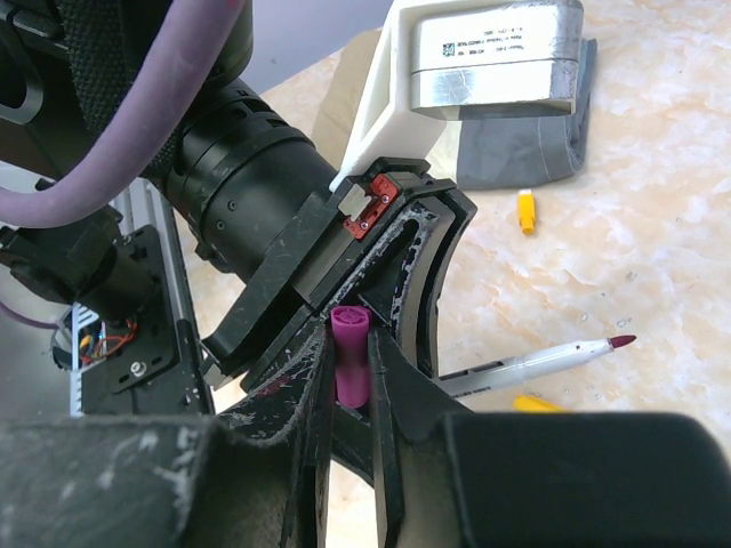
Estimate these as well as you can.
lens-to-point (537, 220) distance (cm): 37.6
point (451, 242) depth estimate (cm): 16.4
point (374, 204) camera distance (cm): 13.0
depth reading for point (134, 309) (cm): 44.1
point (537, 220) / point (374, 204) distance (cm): 28.5
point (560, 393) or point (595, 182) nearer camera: point (560, 393)
